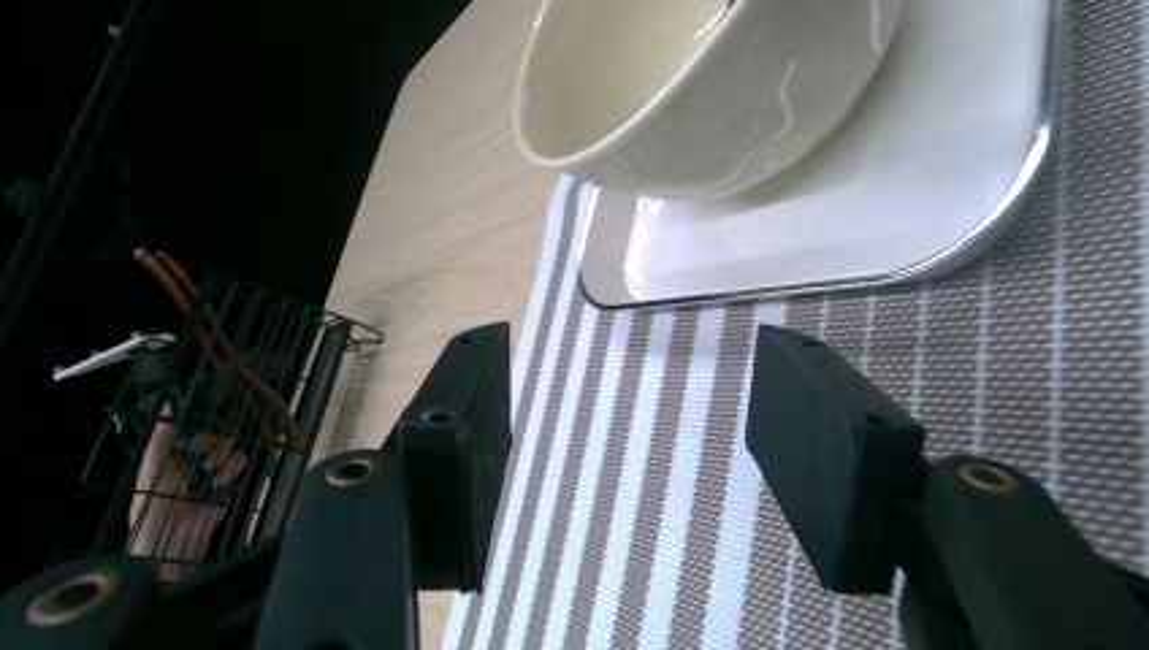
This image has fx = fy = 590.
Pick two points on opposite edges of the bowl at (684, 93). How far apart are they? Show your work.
True span ≈ 10.6 cm
Opposite edges: (516, 100), (857, 100)
Span in pixels = 857 − 516 = 341 px
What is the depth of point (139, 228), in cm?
105.7
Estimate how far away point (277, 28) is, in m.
1.169
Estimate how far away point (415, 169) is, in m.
0.565
